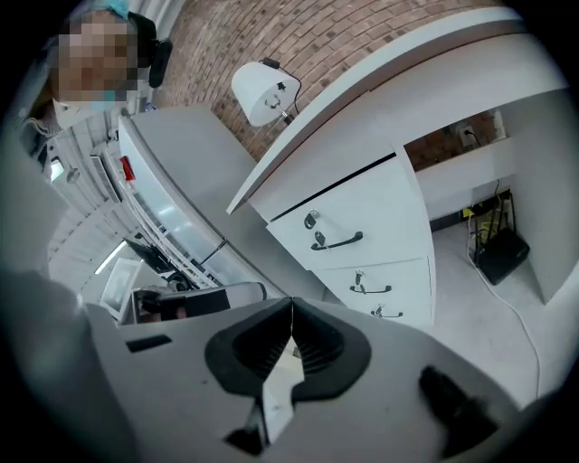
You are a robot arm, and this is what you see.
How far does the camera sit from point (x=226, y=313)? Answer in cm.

Looks like 6.9 centimetres.

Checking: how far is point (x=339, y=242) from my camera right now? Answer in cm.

Approximately 24.0 centimetres.

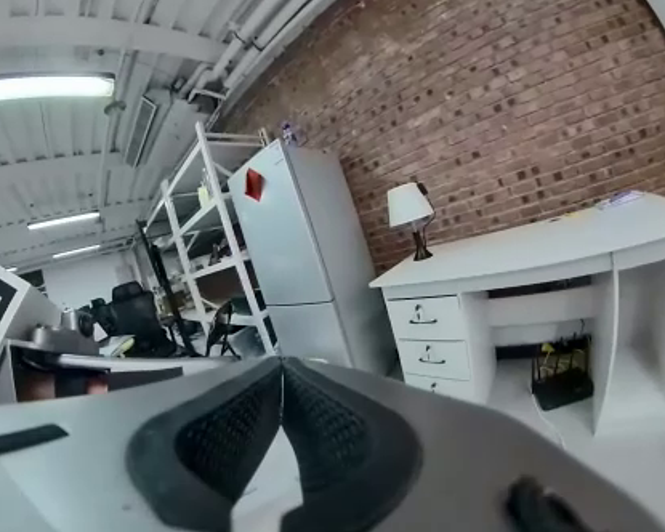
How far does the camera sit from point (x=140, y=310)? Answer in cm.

Looks like 207.8 centimetres.

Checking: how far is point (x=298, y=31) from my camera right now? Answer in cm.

Approximately 141.8 centimetres.

